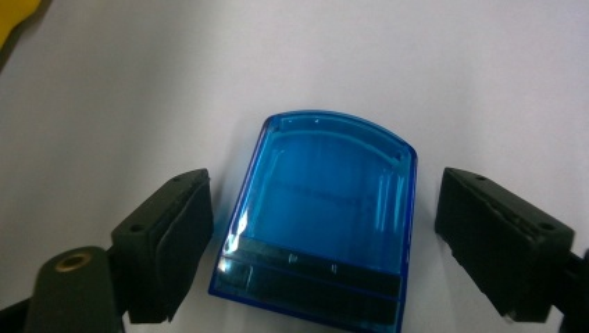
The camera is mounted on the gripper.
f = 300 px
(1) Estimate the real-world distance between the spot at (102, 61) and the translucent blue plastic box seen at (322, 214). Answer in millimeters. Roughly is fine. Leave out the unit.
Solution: 107
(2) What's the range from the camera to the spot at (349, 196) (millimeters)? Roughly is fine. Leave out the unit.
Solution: 95
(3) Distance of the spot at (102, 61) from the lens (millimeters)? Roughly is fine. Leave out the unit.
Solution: 120
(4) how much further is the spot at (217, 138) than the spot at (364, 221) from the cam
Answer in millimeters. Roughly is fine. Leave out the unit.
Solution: 20
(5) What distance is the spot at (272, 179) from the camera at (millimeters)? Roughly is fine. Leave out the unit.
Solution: 96
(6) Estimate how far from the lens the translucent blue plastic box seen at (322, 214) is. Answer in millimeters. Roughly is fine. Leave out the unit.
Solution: 93
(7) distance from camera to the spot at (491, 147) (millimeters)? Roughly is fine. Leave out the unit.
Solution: 113
